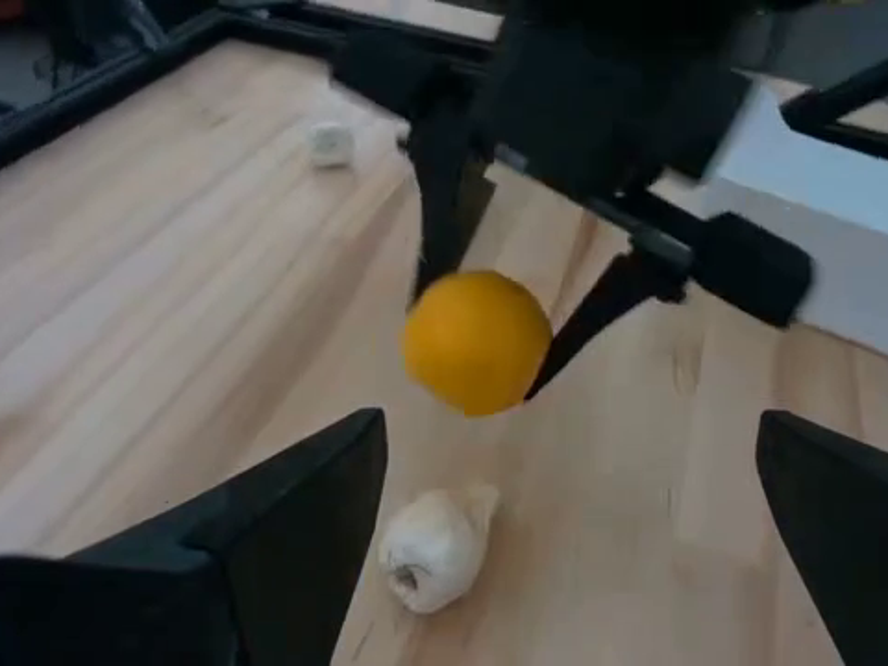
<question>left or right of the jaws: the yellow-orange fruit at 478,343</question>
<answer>Left</answer>
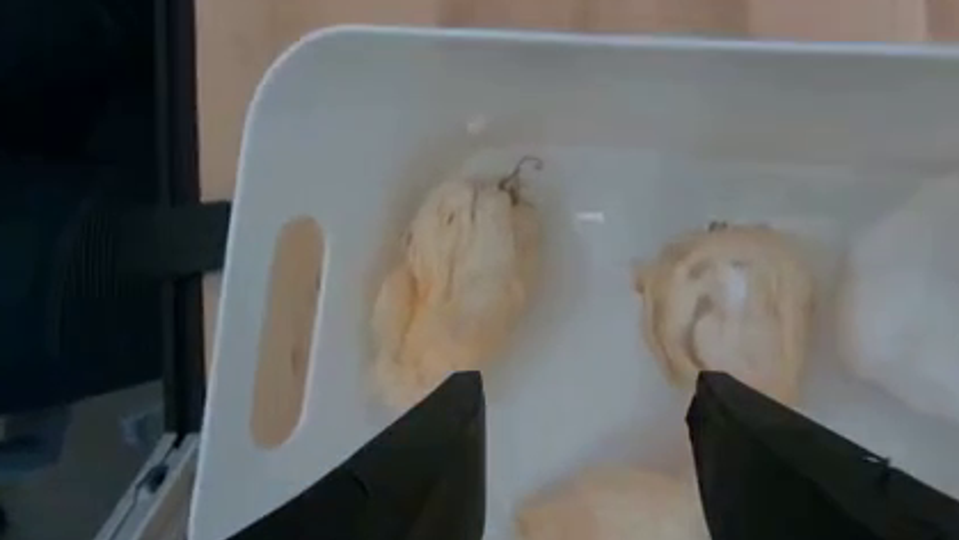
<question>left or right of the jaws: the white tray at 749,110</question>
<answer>Right</answer>
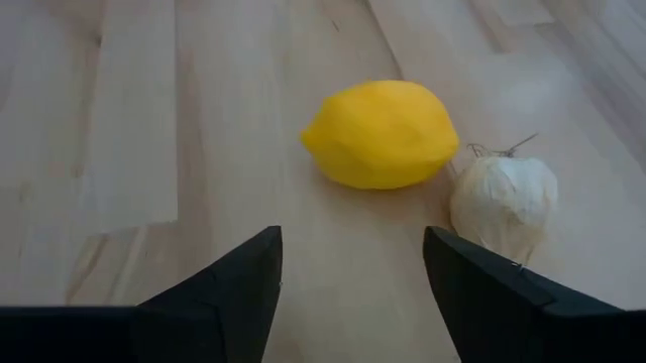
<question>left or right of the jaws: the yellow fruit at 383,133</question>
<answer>Right</answer>
